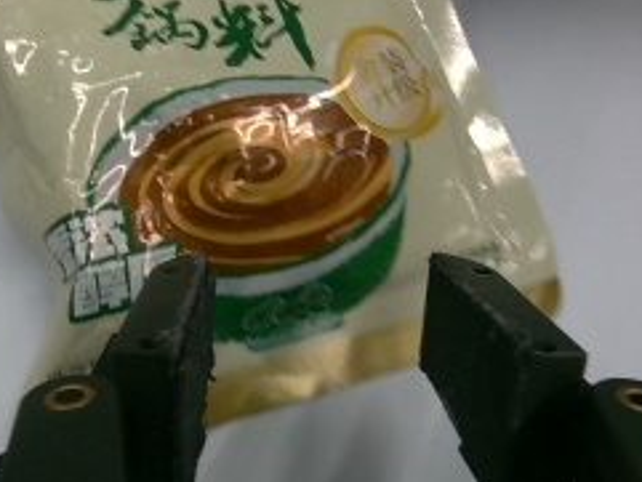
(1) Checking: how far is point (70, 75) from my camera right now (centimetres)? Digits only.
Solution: 12.5
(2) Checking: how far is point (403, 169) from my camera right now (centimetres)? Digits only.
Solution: 14.2
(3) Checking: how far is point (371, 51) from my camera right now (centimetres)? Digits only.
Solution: 14.5
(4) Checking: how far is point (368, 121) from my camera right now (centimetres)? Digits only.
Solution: 14.0
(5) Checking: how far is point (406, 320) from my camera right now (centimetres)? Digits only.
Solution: 13.7
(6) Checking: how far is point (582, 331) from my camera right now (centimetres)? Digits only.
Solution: 14.5
